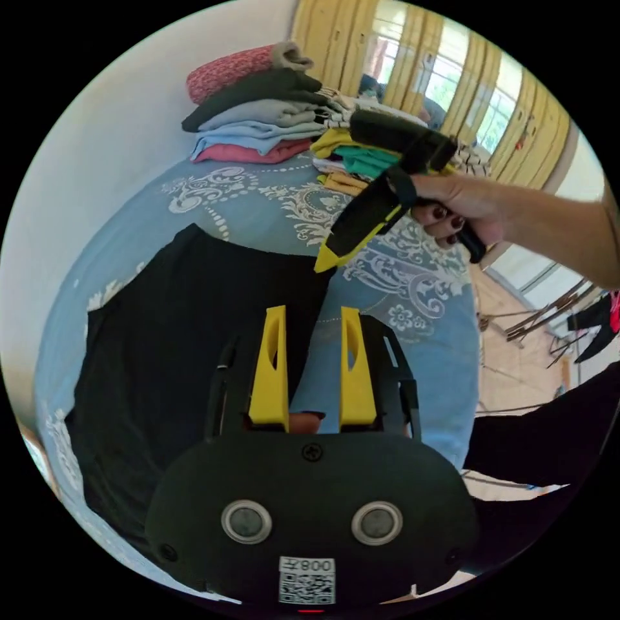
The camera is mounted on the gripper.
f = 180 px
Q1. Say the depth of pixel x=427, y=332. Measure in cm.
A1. 22.3 cm.

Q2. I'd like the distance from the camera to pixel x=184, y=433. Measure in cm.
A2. 14.1 cm.

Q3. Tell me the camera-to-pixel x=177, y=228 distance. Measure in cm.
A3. 27.7 cm.

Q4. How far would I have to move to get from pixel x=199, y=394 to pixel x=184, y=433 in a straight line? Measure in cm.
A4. 4.9 cm.

